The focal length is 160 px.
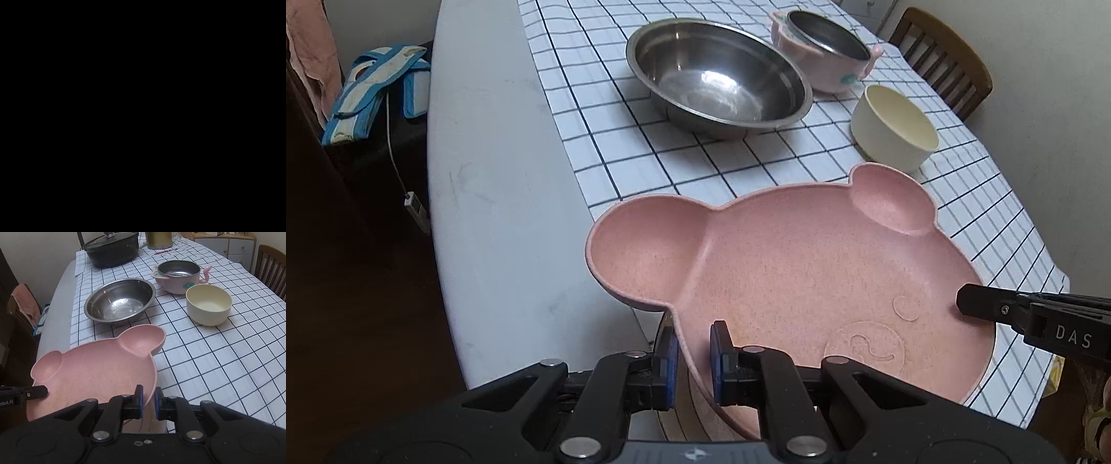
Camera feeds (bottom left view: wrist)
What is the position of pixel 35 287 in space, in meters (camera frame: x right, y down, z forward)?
(-0.849, -0.483, 0.974)

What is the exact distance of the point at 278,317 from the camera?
0.332 m

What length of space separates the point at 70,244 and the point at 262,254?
138.3 centimetres

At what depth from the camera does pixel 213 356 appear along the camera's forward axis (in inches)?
11.82

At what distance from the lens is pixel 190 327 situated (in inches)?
13.94

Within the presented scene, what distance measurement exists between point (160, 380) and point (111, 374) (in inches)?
4.43

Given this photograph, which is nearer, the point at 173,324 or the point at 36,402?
the point at 36,402

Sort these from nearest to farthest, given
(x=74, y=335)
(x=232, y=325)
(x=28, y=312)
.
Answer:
(x=232, y=325) → (x=74, y=335) → (x=28, y=312)

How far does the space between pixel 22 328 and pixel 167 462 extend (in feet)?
3.349

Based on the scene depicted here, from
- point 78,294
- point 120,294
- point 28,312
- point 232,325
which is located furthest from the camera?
point 28,312

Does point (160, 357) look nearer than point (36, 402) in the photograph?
No

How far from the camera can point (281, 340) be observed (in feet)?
0.942

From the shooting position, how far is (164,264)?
0.434m

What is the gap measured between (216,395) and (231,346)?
0.120 m

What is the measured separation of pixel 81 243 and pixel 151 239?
0.417 m

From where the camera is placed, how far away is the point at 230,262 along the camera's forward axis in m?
0.531

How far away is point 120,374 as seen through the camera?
0.206 metres

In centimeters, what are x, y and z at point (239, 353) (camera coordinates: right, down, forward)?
(20.4, 1.1, 29.2)

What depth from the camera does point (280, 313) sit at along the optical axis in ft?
1.107

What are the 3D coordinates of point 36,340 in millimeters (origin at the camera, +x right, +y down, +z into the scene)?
(-689, -58, 868)

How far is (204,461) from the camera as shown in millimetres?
41

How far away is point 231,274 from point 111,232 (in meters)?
0.542

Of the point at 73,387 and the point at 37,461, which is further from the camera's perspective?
the point at 73,387
